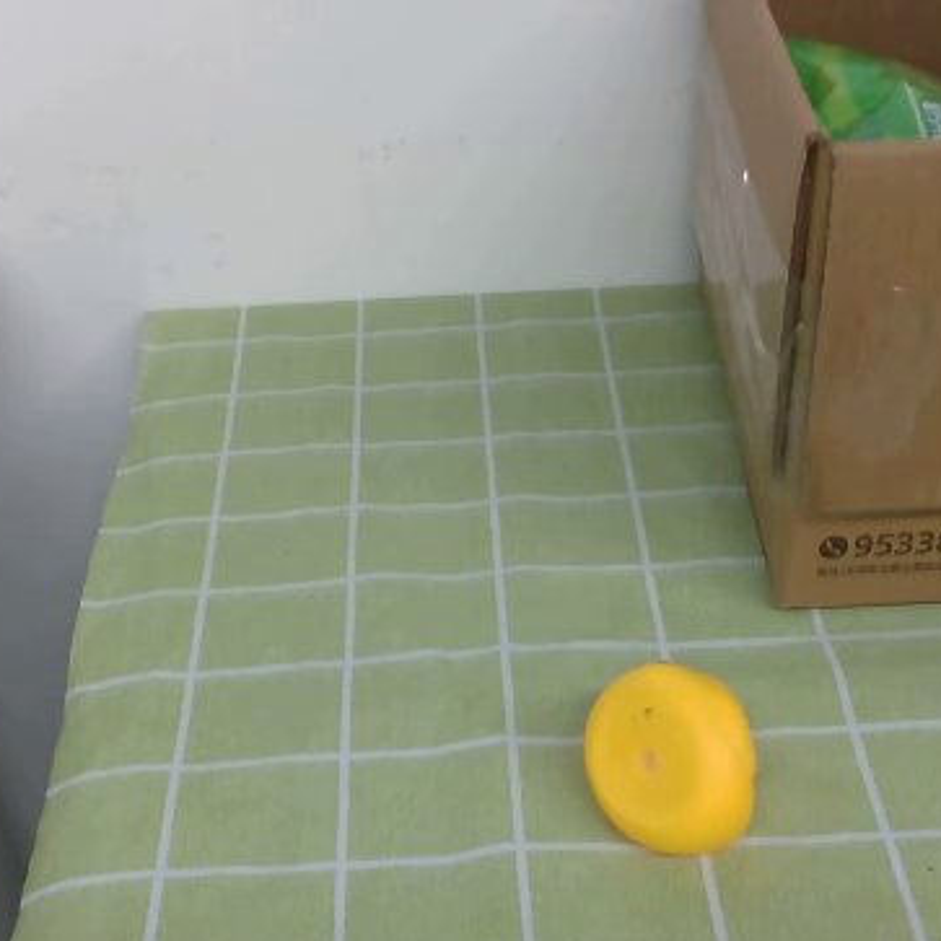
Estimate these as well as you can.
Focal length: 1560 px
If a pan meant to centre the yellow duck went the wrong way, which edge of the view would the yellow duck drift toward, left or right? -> right
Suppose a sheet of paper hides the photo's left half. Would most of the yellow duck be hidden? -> no
